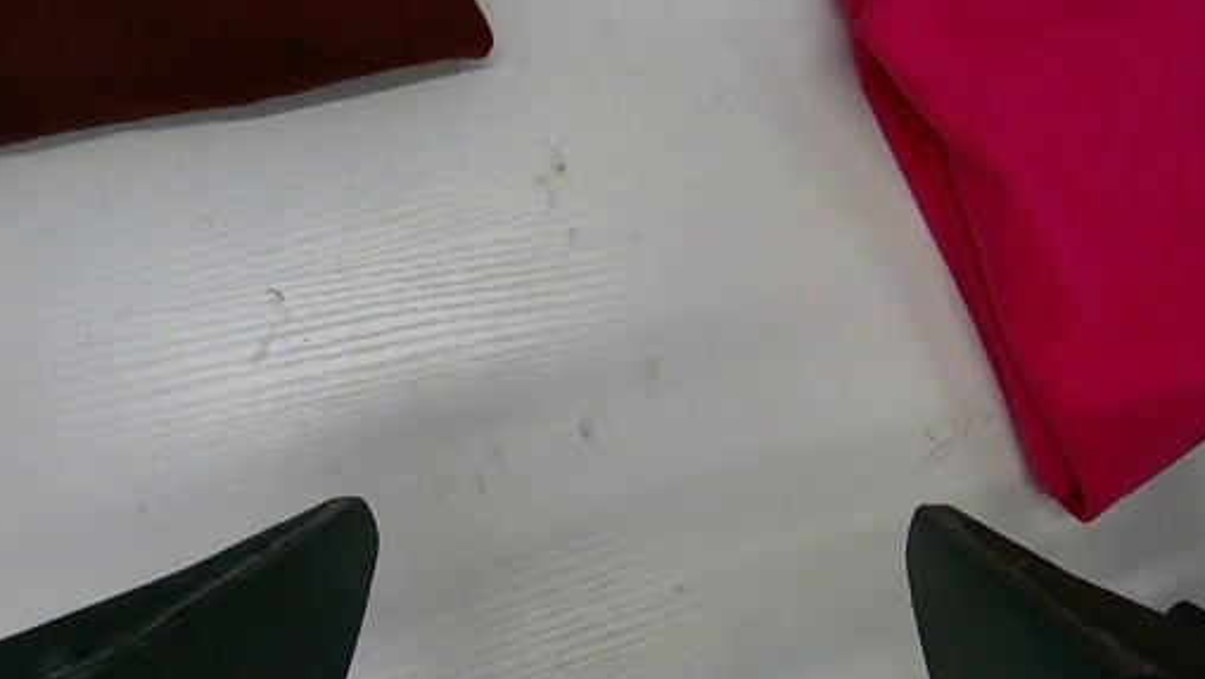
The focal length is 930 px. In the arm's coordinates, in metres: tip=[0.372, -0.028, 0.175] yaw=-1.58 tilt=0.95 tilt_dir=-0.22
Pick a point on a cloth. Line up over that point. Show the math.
Cloth: pixel (1149, 65)
Going straight down, the gripper lands at: (520, 482)
Error right in the picture: about 0.219 m
Error up in the picture: about 0.150 m
Picture right, in the arm's axes = (cos(yaw), sin(yaw)) = (cos(-1.58), sin(-1.58)) = (-0.009, -1.000)
Picture up, in the arm's axes = (-sin(yaw), cos(yaw)) = (1.000, -0.009)
Move = error right * picture right + error up * picture up = 0.219 * (-0.009, -1.000) + 0.150 * (1.000, -0.009) = (0.148, -0.220) m
Target = tip + move = (0.372, -0.028) + (0.148, -0.220) = (0.520, -0.248) m
Distance to move = sqrt(0.148^2 + (-0.220)^2) = 0.265 m
Lined up already (within 0.02 m)? 0.265 >= 0.02, so no
